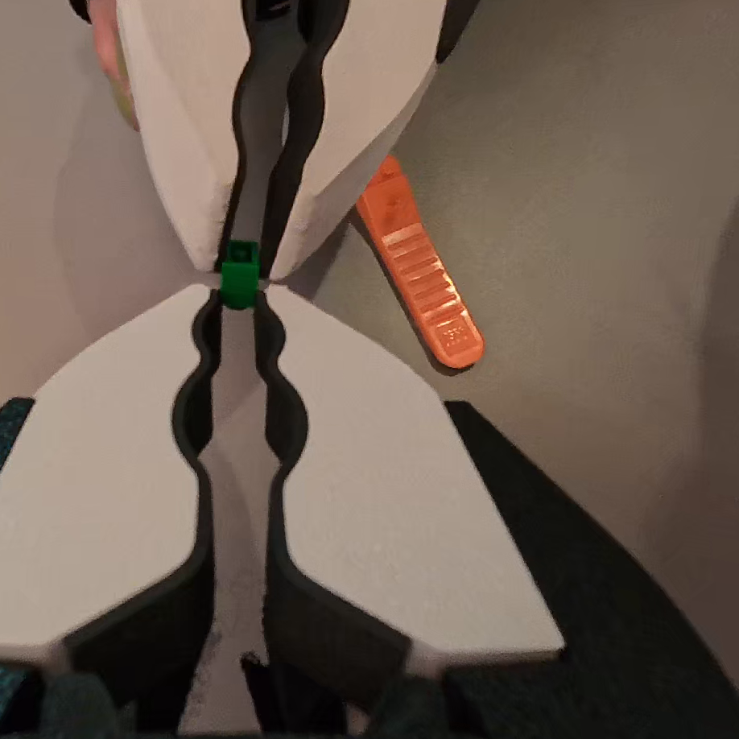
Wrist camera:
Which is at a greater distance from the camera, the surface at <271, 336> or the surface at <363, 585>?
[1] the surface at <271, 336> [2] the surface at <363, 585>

1

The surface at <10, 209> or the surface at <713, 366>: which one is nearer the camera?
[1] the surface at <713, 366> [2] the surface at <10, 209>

2

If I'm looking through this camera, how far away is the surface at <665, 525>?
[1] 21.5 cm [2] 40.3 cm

1

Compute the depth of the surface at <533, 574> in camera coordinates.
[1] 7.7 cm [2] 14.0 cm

1

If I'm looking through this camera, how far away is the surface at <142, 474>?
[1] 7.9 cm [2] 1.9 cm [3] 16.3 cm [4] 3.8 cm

1

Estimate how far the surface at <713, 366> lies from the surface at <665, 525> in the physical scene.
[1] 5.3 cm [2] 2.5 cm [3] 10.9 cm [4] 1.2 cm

1

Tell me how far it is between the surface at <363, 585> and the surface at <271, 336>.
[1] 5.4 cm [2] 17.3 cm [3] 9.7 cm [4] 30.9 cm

1

